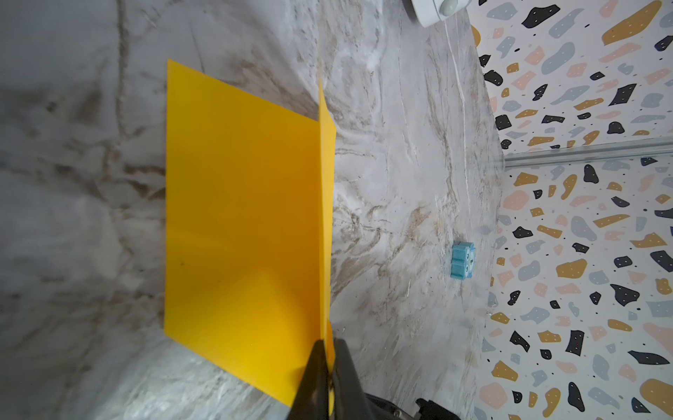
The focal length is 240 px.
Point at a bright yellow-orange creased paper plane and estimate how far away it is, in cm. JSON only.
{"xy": [235, 320], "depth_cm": 11.7}
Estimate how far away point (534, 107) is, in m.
0.532
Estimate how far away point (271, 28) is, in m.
0.125
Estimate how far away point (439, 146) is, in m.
0.307
